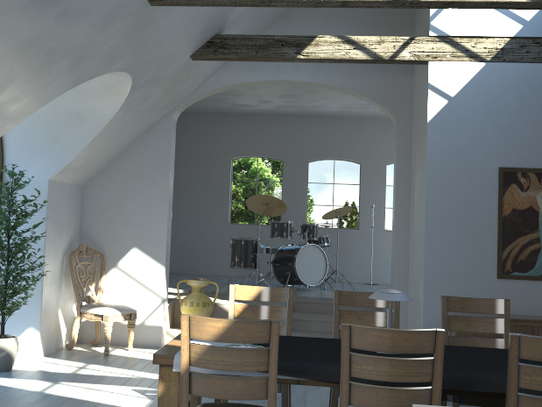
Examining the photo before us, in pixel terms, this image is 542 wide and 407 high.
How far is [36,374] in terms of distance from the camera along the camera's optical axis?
23.2 feet

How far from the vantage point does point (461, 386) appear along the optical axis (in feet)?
13.0

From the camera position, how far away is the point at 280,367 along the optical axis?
159 inches

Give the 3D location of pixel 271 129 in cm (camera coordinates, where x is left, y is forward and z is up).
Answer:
(0, 1408, 135)

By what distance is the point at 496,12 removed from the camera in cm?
752

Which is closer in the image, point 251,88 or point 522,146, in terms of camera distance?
point 522,146

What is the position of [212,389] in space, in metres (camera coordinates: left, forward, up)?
(0.28, 3.66, -0.87)

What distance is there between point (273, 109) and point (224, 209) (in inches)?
81.5

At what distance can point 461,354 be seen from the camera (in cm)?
460

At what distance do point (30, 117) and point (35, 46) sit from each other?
2.73 m

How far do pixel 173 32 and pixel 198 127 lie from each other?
7.39 m

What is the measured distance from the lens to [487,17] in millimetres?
7522

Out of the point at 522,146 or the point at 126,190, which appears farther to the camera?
the point at 126,190

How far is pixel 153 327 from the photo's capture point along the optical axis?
8913mm

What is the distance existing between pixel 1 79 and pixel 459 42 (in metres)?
4.43

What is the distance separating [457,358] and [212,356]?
5.12 feet

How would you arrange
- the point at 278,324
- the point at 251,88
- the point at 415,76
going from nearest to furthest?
the point at 278,324 → the point at 415,76 → the point at 251,88

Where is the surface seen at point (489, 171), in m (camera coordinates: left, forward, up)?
(-2.07, 7.48, 0.31)

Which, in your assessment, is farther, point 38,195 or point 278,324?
point 38,195

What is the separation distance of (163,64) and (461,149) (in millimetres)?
2965

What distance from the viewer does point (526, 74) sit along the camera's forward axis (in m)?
7.48

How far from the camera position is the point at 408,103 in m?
8.81

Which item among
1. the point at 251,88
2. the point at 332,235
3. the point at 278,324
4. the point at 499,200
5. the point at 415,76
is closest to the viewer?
the point at 278,324
